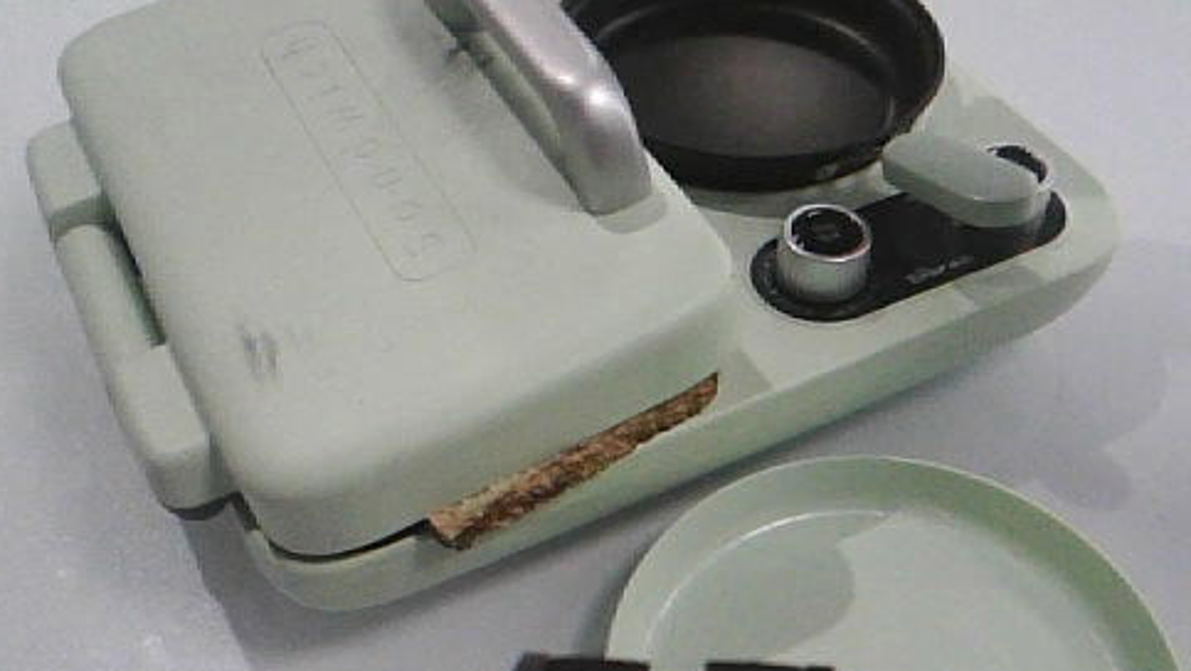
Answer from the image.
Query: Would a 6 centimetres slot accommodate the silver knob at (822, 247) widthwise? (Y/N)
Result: Y
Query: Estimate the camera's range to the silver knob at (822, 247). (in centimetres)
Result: The silver knob at (822, 247) sits about 42.9 centimetres away.
